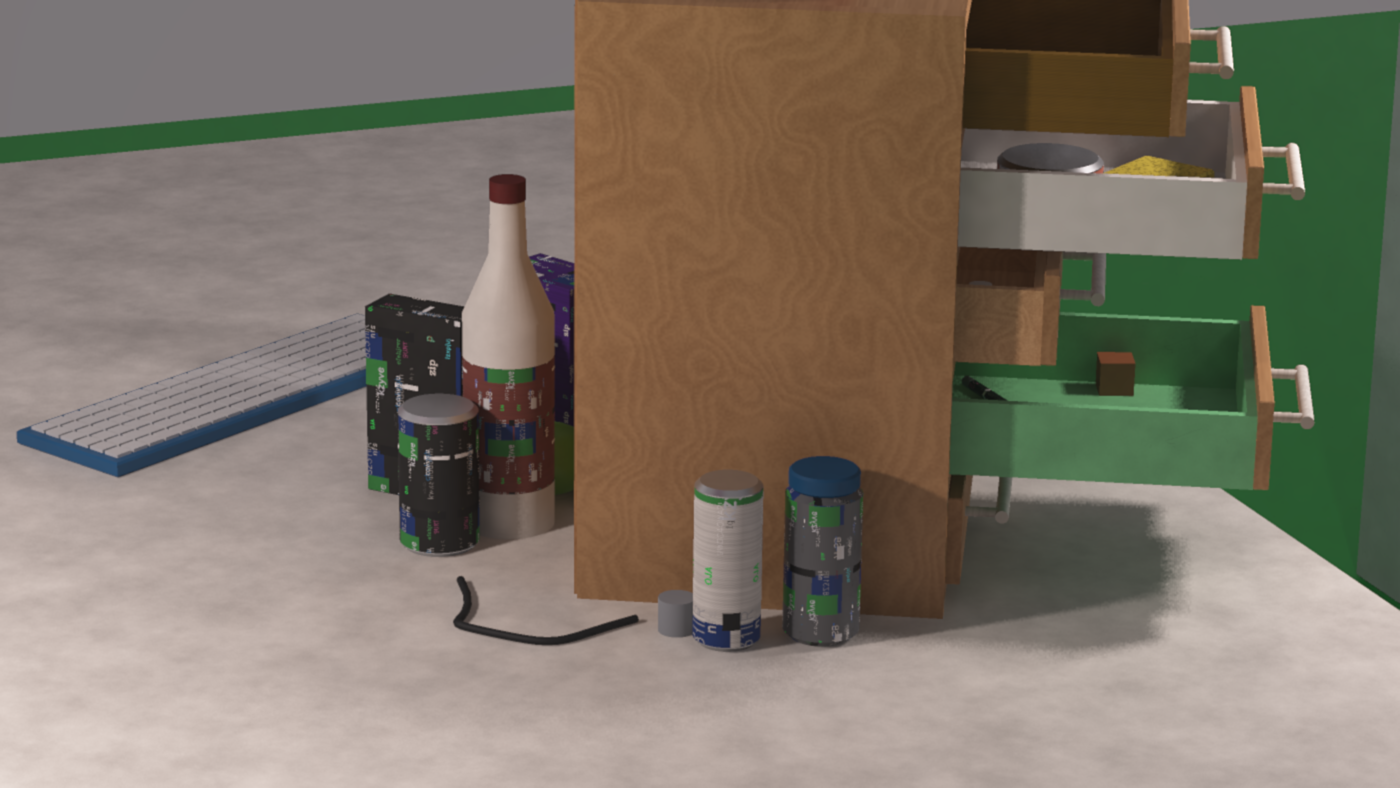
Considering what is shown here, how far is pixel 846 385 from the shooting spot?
9.360 feet

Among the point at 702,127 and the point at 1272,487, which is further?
the point at 1272,487

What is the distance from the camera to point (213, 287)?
367.9 cm

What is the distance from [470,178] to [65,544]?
1.12 metres

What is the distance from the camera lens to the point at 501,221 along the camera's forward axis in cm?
298.8

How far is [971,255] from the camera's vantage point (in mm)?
3074

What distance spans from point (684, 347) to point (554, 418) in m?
0.37

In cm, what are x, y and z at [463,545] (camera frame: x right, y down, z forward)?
(-19.5, 12.5, 301.8)

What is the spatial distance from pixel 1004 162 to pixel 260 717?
739 mm

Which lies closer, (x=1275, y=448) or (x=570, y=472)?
(x=570, y=472)

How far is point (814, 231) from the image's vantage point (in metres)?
2.81

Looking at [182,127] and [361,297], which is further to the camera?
[182,127]

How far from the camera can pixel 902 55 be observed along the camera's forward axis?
276.0 cm

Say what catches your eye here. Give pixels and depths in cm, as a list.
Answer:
- jar (822,551): 282.2 cm

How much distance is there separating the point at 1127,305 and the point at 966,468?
11.996 feet

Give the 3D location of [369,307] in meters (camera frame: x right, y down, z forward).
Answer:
(-0.279, -0.073, 3.101)

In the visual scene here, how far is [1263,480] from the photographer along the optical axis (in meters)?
2.87

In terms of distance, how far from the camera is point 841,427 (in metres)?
2.87
